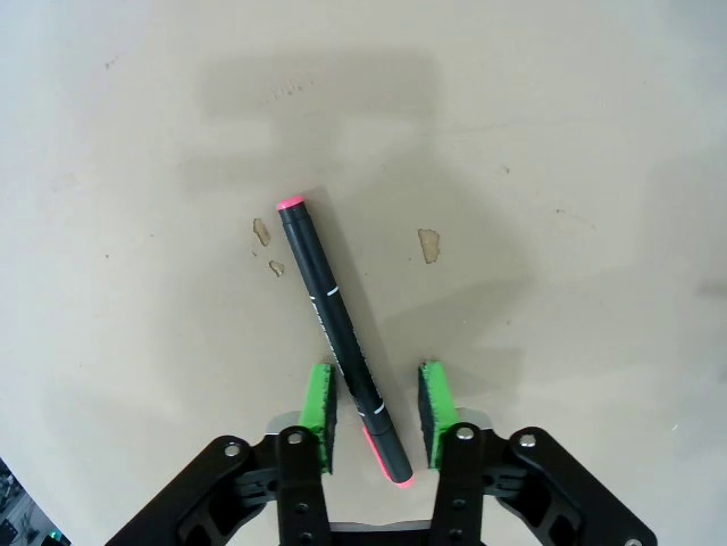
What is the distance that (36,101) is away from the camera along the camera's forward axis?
0.415ft

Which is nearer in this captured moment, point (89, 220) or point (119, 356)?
point (89, 220)

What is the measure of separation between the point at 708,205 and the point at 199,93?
0.197 metres

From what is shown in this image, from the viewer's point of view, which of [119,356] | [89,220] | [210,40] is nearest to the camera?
[210,40]

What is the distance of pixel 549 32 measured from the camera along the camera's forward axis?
108 mm

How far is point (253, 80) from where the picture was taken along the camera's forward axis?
0.400ft

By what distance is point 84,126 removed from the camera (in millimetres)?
130

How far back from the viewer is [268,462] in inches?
3.91

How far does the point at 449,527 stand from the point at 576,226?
0.106 meters

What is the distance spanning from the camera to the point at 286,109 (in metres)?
0.125

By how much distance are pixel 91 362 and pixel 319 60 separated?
0.171m

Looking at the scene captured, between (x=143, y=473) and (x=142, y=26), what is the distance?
0.224 m

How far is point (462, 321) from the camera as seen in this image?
0.146m

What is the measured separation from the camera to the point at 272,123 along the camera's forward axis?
12.7 cm

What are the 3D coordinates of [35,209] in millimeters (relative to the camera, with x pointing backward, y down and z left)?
(-144, -32, 150)

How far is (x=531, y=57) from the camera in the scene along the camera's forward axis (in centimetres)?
11.2

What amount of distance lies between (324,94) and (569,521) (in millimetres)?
138

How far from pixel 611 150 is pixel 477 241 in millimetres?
59

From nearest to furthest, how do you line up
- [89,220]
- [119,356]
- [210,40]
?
[210,40], [89,220], [119,356]

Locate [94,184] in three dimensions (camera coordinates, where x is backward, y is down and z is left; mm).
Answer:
(-138, -38, 108)

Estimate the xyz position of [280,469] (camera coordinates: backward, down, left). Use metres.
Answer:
(-0.092, 0.046, 0.020)

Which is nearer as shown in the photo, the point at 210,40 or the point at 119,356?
the point at 210,40

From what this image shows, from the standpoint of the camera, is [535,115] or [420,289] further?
[420,289]
